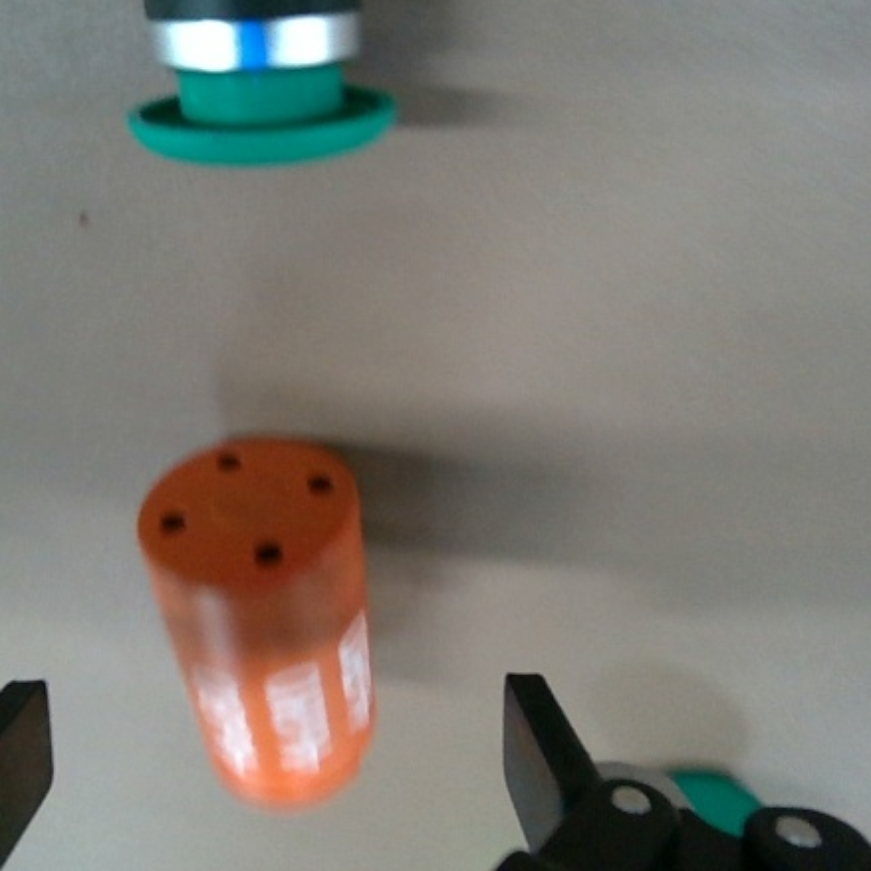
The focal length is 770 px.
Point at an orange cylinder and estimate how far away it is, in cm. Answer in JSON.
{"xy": [250, 538], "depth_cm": 15.3}
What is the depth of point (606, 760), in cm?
22.0
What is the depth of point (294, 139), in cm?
10.3
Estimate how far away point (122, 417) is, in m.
0.179
